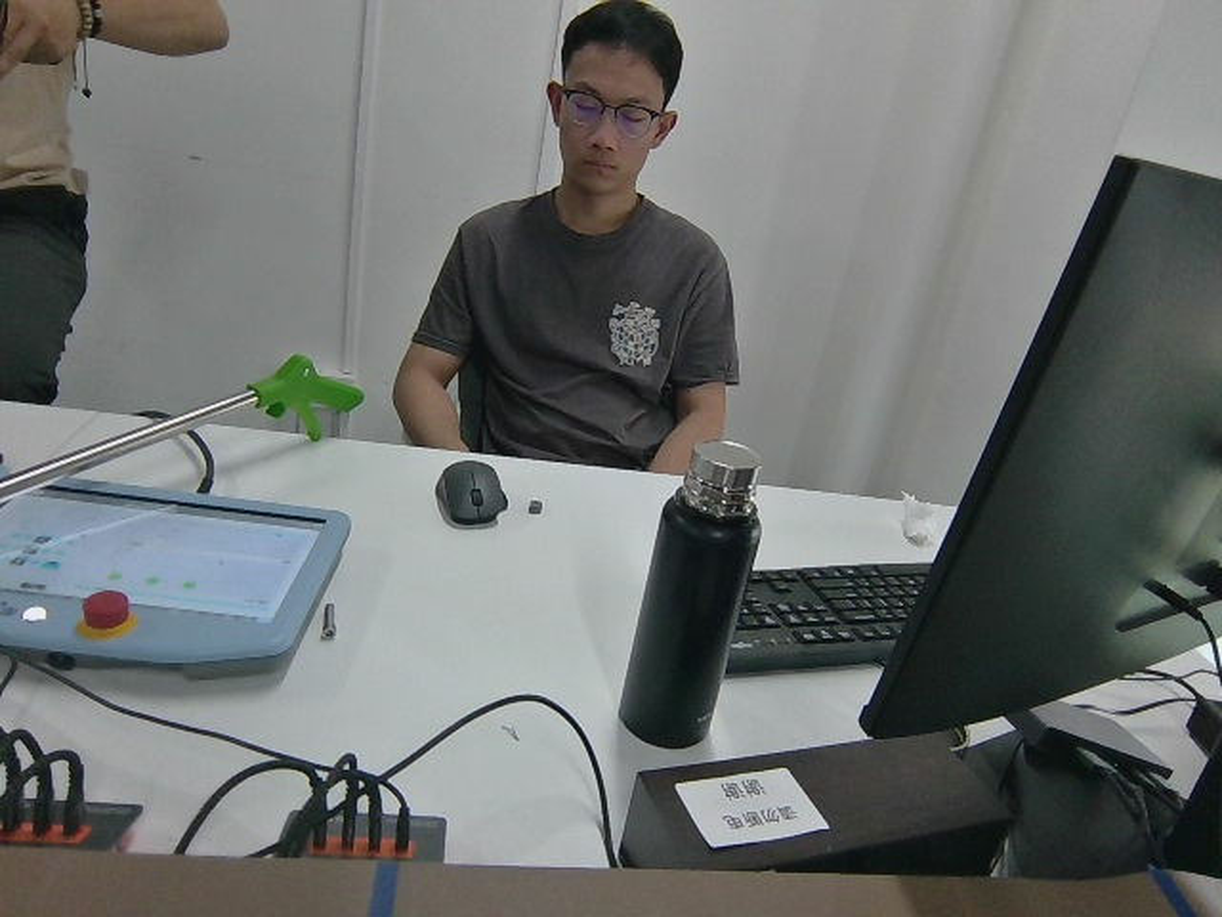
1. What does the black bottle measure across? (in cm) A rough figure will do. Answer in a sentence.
I'd say 7 centimeters.
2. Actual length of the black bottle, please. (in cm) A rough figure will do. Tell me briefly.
around 23 centimeters
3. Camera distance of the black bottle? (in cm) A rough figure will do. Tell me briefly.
Around 60 centimeters.
